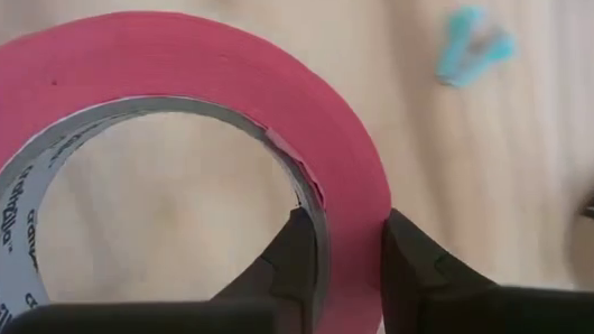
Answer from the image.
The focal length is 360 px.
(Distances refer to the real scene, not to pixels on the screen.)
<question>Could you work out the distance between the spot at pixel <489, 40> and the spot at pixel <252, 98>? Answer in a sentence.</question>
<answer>The Euclidean distance from the spot at pixel <489, 40> to the spot at pixel <252, 98> measures 27.2 cm.</answer>
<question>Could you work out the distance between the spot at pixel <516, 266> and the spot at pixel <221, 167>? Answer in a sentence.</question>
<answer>The Euclidean distance from the spot at pixel <516, 266> to the spot at pixel <221, 167> measures 27.8 cm.</answer>
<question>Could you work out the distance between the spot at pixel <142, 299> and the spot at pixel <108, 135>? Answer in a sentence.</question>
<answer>The Euclidean distance from the spot at pixel <142, 299> to the spot at pixel <108, 135> measures 13.0 cm.</answer>
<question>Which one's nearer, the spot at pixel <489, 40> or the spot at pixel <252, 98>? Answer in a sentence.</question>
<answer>Measured from the camera, the closer of the spot at pixel <489, 40> and the spot at pixel <252, 98> is the spot at pixel <252, 98>.</answer>
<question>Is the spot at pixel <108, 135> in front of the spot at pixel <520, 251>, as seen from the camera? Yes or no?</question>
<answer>Yes.</answer>
